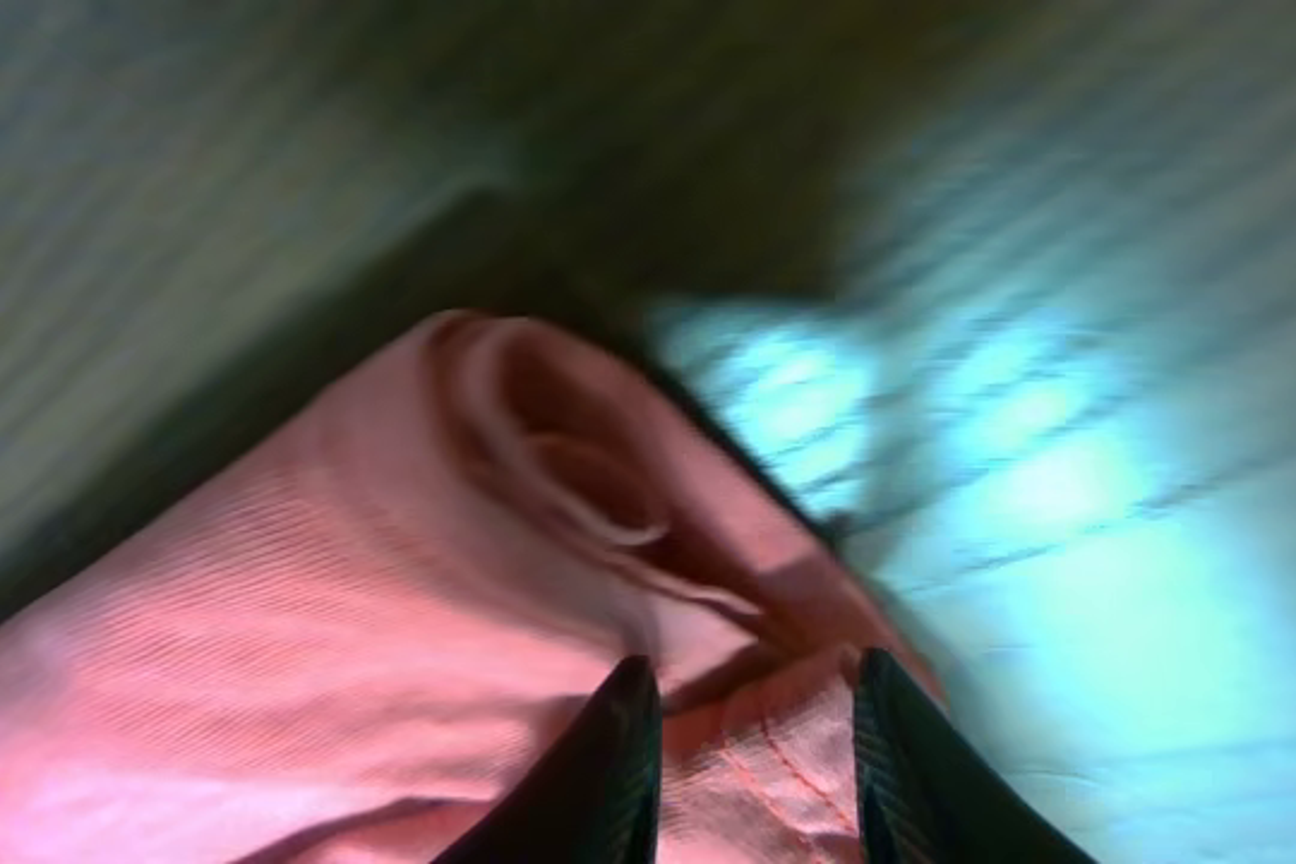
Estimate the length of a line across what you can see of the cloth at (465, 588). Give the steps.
Actual size: about 11.3 cm
Opposite edges: (61, 588), (860, 588)
Size in the image = 860 - 61 = 799 px
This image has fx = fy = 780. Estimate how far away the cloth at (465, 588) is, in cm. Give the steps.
Distance from the camera = focal length * actual size / size in the image = 780 * 11.3 / 799 = 11.0 cm
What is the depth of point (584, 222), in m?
0.079
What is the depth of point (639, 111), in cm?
7.2
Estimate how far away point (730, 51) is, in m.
0.069
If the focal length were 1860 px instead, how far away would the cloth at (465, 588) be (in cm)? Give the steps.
Distance from the camera = focal length * actual size / size in the image = 1860 * 11.3 / 799 = 26.3 cm
